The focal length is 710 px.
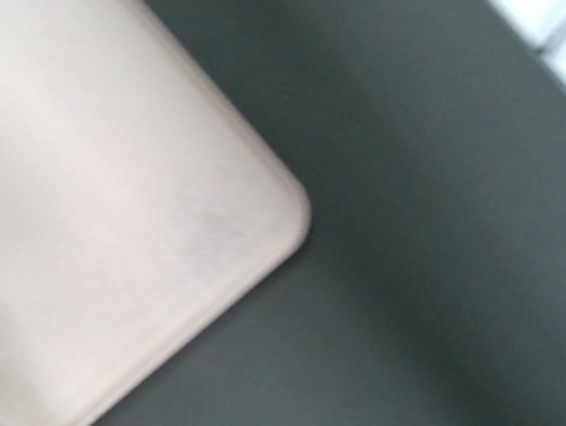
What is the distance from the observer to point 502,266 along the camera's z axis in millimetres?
509

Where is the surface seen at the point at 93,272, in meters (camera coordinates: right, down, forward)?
(-0.134, 0.042, 0.492)

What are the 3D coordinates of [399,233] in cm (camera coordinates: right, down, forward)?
(8.1, 1.5, 50.7)

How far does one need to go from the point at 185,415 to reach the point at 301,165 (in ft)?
0.638

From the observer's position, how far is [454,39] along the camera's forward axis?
0.521 meters

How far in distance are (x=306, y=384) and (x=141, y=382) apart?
11.6 cm

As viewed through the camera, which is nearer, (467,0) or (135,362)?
(135,362)

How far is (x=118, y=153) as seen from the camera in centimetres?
50.2

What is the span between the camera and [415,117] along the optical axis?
514 mm

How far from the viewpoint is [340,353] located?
499mm

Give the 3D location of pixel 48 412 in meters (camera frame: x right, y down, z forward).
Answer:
(-0.164, 0.140, 0.481)

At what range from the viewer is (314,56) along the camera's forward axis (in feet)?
1.687

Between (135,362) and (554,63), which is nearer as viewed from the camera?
(135,362)

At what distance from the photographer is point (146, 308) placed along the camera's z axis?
19.39 inches

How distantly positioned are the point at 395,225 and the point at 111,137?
0.691 ft

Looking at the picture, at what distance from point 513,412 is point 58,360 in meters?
0.321

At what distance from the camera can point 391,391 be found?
49.9 cm

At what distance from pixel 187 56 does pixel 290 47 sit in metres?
0.074

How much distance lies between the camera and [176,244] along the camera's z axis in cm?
49.8

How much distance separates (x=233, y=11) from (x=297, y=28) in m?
0.048
